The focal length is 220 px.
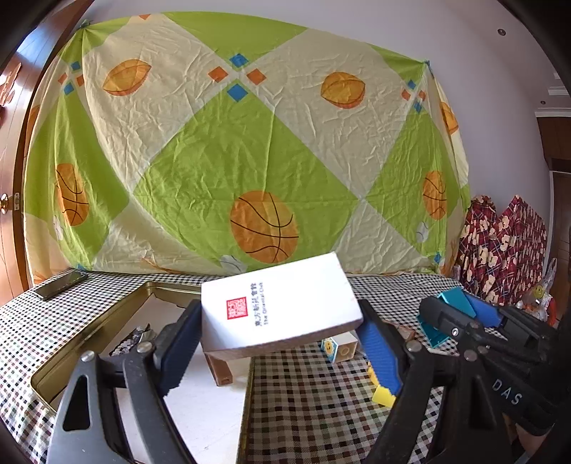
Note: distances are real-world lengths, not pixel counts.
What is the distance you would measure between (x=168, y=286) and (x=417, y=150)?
2.394ft

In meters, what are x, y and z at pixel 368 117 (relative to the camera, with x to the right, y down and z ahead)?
(0.239, -0.338, 0.475)

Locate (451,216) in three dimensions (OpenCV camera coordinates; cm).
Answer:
(63.7, -10.3, 61.6)

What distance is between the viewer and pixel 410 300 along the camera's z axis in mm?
424

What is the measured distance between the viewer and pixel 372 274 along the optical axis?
0.56 meters

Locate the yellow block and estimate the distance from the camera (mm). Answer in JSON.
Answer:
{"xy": [383, 396], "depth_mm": 164}

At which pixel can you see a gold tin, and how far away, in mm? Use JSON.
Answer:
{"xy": [106, 321], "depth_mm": 204}

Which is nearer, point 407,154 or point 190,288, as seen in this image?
point 190,288

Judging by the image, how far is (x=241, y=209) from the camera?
0.46 metres

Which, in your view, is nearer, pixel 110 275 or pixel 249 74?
pixel 249 74

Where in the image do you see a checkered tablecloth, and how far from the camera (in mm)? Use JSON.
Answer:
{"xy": [314, 403], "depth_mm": 177}

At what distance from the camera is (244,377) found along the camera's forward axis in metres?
0.20

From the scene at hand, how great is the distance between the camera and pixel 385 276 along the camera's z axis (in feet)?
1.86

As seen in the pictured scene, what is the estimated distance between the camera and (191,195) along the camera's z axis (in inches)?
16.78

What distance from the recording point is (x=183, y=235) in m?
0.45

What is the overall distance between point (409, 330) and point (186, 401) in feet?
1.06

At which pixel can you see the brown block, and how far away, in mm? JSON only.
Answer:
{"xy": [221, 371], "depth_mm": 185}

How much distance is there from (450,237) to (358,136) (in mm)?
523

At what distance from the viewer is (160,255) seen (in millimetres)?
461

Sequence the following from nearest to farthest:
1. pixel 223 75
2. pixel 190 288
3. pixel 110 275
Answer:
pixel 190 288 < pixel 223 75 < pixel 110 275

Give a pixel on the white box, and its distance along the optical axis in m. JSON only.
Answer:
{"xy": [278, 307], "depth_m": 0.097}

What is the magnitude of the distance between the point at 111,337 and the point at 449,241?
96.3 cm
